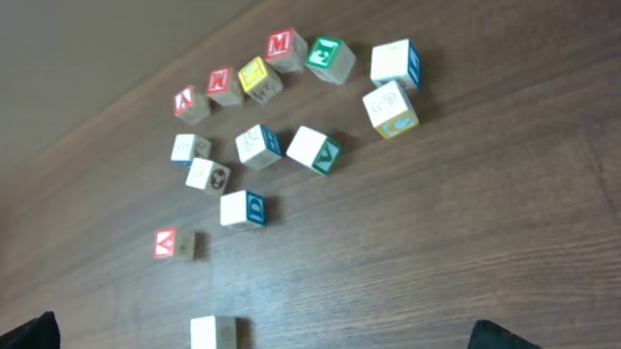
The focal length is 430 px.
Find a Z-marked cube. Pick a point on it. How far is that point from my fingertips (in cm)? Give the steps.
Where the fingertips would meet: at (261, 340), depth ≈ 9.5 cm
Z-marked cube: at (314, 150), depth ≈ 36.4 cm
Forward = object depth - fingertip depth = 36.4 - 9.5 = 26.9 cm
Right of the fingertips ≈ 4.4 cm
Down from the fingertips ≈ -6.3 cm
Total distance = √(forward² + right² + down²) = √(26.9² + 4.4² + (-6.3)²) = 28.0 cm
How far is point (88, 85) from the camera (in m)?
0.61
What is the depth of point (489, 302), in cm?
27.9
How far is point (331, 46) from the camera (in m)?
0.39
